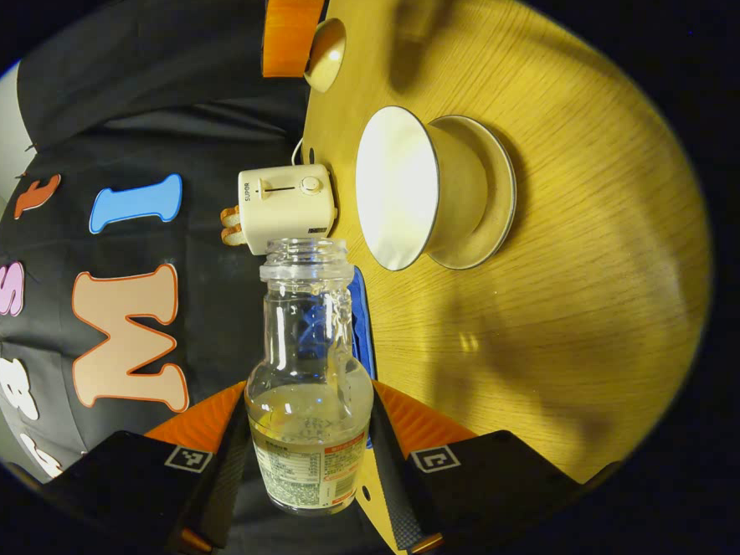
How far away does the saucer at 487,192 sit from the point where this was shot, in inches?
5.2
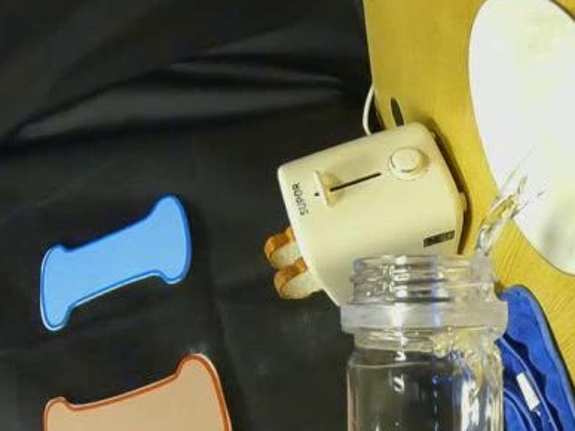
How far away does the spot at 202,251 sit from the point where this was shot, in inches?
25.7
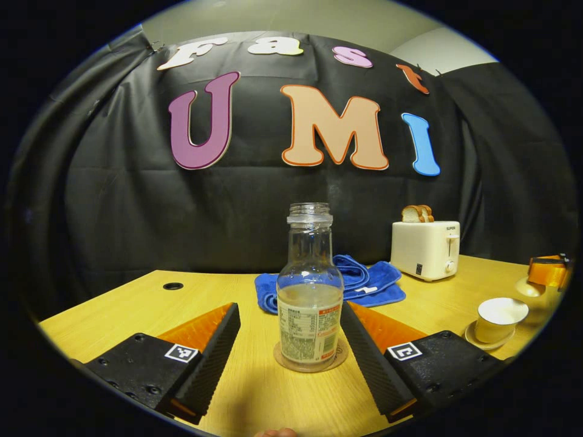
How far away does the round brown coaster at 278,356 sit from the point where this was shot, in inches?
6.8
